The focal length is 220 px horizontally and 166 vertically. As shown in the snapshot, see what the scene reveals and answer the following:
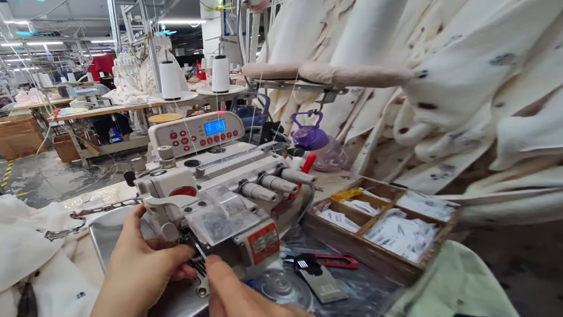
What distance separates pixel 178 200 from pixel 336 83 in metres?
0.354

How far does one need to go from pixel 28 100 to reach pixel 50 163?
140.7 cm

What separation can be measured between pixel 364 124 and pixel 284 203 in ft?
1.413

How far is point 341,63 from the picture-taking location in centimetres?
43.9

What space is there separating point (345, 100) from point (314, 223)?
439 millimetres

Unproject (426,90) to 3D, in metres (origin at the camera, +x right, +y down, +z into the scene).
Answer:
(0.234, -0.163, 0.527)

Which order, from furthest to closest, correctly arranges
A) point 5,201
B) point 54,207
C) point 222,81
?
1. point 222,81
2. point 54,207
3. point 5,201

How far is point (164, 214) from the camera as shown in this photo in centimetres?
19.3

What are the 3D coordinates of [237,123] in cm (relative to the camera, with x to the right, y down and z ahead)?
(-6.5, -7.4, 34.9)

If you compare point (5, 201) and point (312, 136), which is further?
point (312, 136)

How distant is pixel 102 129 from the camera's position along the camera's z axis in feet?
5.543

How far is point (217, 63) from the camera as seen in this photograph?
48.9 cm

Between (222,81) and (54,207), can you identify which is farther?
(222,81)

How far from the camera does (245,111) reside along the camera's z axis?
0.519m

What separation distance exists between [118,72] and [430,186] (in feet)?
7.943

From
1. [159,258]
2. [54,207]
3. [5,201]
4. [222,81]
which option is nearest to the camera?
[159,258]

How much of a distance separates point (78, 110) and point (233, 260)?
209.6 cm

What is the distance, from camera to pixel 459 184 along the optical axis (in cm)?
86.3

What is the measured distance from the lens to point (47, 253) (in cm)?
23.3

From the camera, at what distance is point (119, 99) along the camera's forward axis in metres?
1.622

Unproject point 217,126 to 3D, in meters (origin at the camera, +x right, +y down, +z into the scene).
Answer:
(-0.089, -0.064, 0.319)

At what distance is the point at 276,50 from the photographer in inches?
19.48
